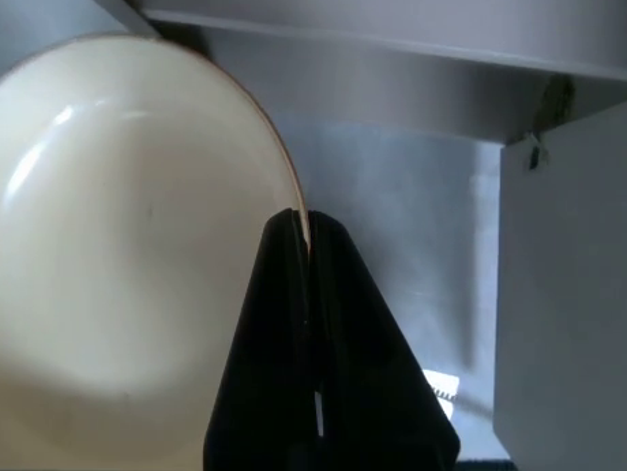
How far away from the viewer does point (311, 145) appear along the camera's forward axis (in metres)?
0.778

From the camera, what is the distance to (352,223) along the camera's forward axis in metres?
0.792

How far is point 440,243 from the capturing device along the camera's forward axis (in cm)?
78.3

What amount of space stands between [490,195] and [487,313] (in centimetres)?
20.2

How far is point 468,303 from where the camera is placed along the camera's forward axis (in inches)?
31.28

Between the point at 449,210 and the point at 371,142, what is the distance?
17.5 cm

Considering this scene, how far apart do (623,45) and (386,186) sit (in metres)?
0.486

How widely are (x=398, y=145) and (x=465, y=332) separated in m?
0.349

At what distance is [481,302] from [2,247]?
73.1cm

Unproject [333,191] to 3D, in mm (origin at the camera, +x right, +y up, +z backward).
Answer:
(31, 77, -790)

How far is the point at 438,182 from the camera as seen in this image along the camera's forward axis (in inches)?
30.21

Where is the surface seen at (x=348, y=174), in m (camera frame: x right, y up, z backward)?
(0.057, 0.107, -0.782)

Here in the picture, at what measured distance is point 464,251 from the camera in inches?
30.76

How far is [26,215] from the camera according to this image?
0.820 ft

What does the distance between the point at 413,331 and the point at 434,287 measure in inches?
3.52

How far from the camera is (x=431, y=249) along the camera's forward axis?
0.787 meters

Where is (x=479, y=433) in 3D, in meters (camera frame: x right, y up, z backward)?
(0.297, -0.360, -0.826)

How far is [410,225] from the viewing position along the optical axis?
0.784 metres
